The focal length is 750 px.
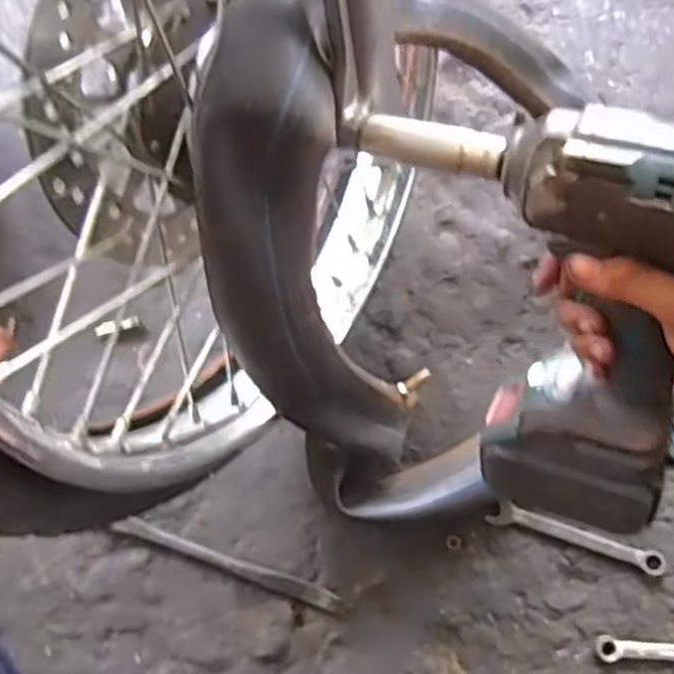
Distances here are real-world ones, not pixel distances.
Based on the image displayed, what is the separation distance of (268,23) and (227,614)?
488 millimetres

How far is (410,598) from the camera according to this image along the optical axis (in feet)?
2.130

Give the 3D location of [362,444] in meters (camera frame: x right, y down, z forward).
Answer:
(0.021, 0.085, 0.598)

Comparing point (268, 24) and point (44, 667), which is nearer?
point (268, 24)

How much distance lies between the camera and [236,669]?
0.645 m

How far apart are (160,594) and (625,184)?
519 mm

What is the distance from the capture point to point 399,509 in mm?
622

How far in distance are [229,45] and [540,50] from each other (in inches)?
13.54

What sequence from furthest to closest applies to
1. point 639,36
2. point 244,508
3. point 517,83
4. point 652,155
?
point 639,36, point 244,508, point 517,83, point 652,155

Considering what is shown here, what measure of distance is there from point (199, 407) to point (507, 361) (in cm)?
30.8

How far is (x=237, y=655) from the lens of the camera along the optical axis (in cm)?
64.7

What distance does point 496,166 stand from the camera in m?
0.367

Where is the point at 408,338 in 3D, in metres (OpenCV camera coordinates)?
(0.068, 0.001, 0.699)

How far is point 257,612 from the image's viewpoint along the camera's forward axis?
655 mm

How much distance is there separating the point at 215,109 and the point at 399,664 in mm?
484

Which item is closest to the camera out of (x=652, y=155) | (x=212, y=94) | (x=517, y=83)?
(x=652, y=155)

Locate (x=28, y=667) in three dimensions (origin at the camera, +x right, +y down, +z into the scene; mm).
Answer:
(-253, 272, 647)

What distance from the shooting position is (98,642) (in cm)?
65.4

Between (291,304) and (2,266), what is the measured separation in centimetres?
46.6

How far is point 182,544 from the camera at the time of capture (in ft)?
2.151

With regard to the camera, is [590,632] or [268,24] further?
[590,632]

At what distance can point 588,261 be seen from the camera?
0.355m

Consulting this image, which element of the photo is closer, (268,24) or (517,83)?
(268,24)
